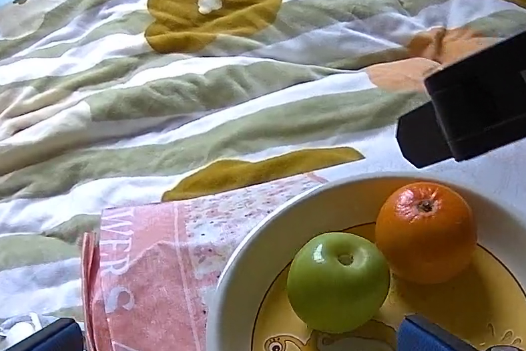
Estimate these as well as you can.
**Question:** After a quarter turn to the right, which edge would the pink printed cloth @ (155,259) be closer to, the bottom or top?
**Answer:** top

**Question:** Looking at this photo, which side of the green apple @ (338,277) holds the orange @ (426,226), left or right?
**Answer:** right

**Question:** Which side edge of the image is the orange @ (426,226) close to, right or left?
**Answer:** right

